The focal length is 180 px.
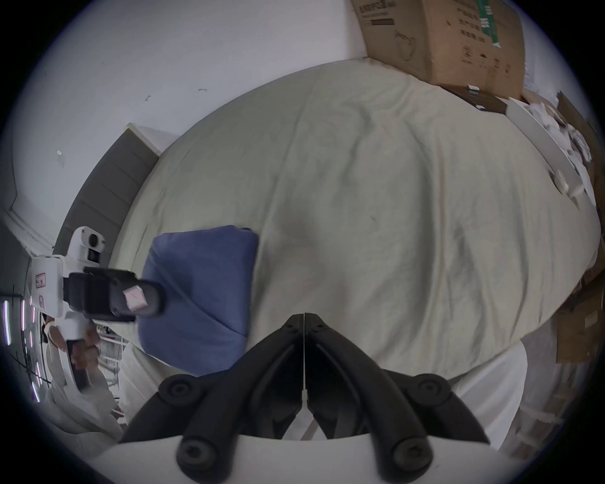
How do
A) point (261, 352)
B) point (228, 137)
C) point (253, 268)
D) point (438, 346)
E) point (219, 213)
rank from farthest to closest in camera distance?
point (228, 137) > point (219, 213) > point (253, 268) > point (438, 346) > point (261, 352)

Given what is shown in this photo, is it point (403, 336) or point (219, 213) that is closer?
point (403, 336)

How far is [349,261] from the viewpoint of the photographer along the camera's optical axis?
0.18m

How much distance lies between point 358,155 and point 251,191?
6.90 inches

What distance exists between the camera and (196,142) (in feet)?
1.87

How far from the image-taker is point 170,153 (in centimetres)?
73.7

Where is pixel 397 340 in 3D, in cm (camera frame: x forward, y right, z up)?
(13.1, 8.5, -8.8)

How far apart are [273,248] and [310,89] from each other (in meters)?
0.54

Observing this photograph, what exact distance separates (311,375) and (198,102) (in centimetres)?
127.1

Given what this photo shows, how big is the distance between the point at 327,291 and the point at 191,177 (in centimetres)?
46.4

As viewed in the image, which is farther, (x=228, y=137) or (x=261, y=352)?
(x=228, y=137)

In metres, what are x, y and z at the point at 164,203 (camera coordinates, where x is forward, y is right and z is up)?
(0.424, -0.415, 0.118)

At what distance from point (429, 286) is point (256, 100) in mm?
776

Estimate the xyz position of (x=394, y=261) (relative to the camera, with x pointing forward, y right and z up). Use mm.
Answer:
(161, 91, -19)

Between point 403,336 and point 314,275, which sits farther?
point 314,275

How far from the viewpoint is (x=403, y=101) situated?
0.27 meters

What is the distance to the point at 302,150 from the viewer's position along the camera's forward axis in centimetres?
27.9

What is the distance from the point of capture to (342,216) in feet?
0.66

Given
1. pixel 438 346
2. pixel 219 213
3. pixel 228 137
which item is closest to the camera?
pixel 438 346

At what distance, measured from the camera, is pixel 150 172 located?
31.44 inches

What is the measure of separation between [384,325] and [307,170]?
226 mm

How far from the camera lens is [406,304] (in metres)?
0.14

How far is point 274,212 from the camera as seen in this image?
238mm
